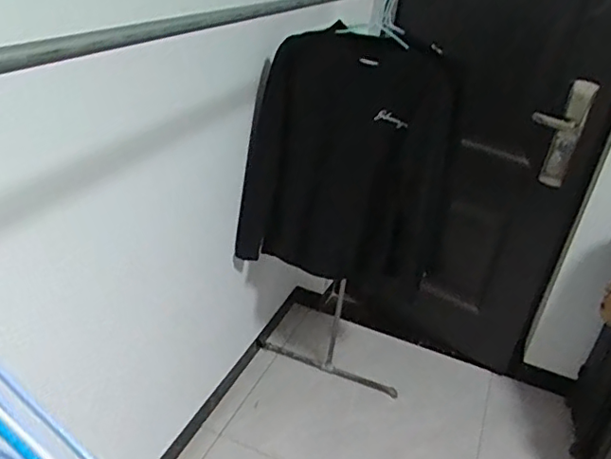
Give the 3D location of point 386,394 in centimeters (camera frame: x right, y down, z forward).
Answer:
(29.7, 61.1, 210.4)

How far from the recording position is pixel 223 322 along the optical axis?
6.986 feet

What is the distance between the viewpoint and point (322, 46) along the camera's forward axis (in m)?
1.55

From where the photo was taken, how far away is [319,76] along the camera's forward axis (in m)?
1.60

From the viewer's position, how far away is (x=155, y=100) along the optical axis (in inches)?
72.32

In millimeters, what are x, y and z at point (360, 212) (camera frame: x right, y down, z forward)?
(171, -52, 1773)

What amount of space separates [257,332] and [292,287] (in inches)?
14.26

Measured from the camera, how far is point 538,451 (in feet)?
6.37

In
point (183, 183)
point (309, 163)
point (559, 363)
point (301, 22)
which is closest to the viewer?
point (301, 22)

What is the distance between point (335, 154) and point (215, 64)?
1.457 ft

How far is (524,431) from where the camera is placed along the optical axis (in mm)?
2008

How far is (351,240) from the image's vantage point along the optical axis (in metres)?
1.85

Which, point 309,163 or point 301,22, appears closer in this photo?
point 301,22

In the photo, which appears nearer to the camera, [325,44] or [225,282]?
[325,44]

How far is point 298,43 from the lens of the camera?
1544 mm

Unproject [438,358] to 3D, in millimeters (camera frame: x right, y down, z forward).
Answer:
(545, 528, 2341)

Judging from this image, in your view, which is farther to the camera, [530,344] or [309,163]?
[530,344]

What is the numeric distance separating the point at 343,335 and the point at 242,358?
0.53 m

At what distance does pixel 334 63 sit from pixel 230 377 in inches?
47.57

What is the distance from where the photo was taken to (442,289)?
7.034 ft

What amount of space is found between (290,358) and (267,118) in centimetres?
98.7

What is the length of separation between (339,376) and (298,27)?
50.08 inches

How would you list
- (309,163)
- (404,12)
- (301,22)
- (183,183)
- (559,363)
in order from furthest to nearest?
(404,12)
(559,363)
(183,183)
(309,163)
(301,22)
